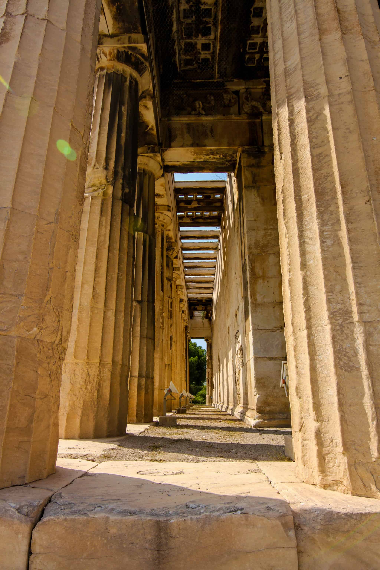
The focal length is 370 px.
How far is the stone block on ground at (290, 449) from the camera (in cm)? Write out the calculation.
Edge pixels: (289, 434), (292, 460)
True span ≈ 28.6 cm
Span in the image = √((292 − 289)² + (460 − 434)²) = 26 px
Distance = focal length × true span / span in the image = 370 × 28.6 / 26 = 407.0 cm
